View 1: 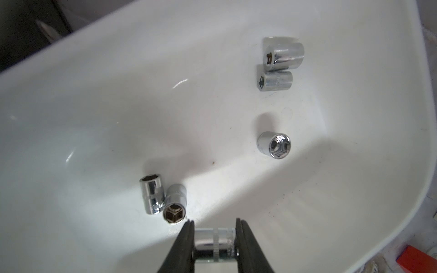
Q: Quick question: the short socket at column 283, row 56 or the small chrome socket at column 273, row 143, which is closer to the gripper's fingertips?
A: the small chrome socket
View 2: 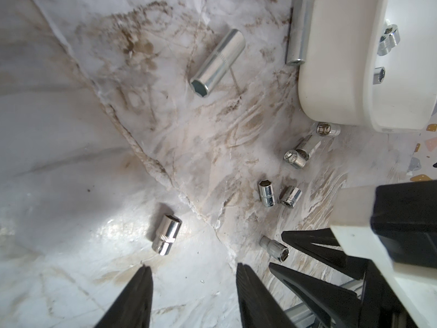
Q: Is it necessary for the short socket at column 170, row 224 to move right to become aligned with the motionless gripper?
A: yes
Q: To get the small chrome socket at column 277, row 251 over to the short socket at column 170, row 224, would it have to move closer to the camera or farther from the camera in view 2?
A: closer
